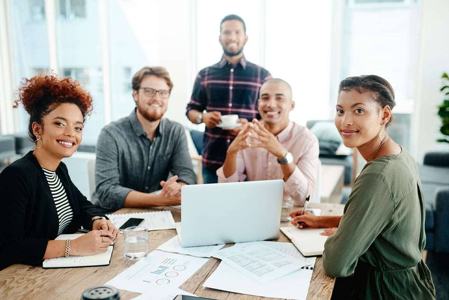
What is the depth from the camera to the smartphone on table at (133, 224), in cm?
171.1
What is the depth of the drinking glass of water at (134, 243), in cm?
138.6
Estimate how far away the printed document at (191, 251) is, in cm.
144.3
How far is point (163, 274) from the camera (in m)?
1.26
